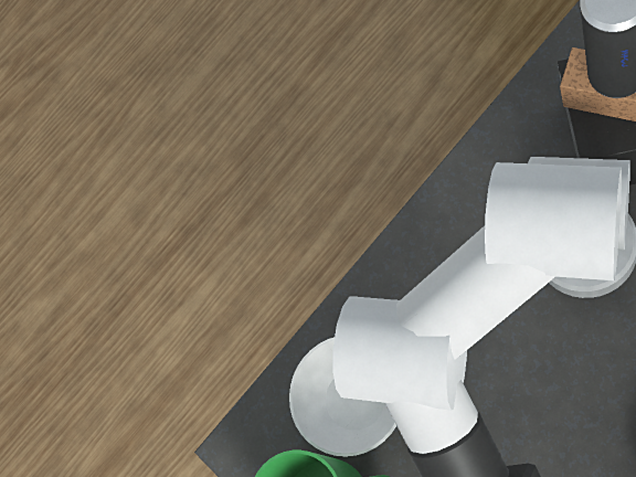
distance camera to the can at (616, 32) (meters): 0.75
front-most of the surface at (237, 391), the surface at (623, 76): surface at (623, 76)
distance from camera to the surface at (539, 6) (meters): 2.07
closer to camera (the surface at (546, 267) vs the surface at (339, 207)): surface at (546, 267)
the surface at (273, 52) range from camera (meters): 2.24
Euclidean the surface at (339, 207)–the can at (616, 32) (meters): 1.35
